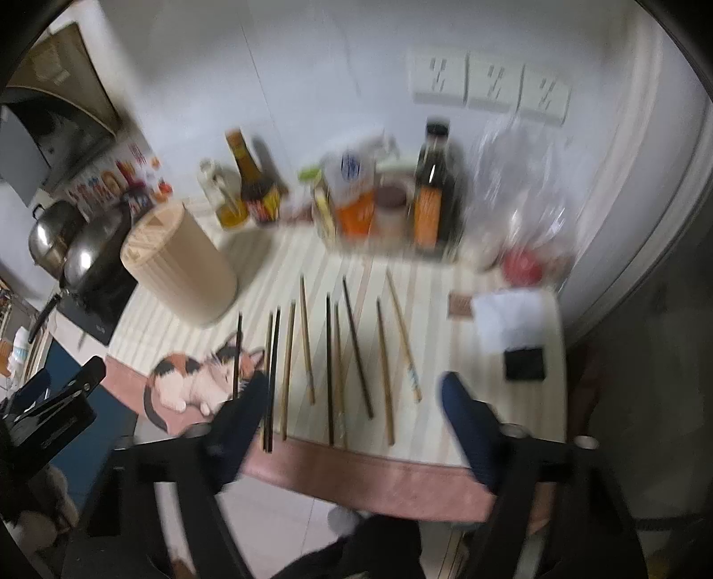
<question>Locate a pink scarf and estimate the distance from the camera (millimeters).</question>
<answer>Can't see any pink scarf.</answer>
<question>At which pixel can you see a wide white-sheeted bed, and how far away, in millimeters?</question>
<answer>Not in view.</answer>
<question>Distance of the surface at (164, 229) from the lens? Answer in millimeters. Number only.</question>
<answer>345</answer>
